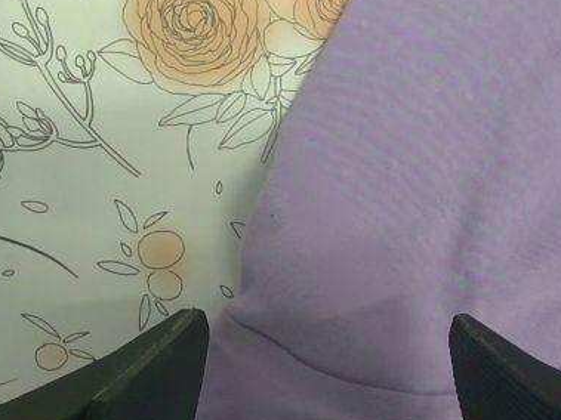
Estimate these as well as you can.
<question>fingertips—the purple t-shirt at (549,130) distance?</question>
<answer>3.7 in</answer>
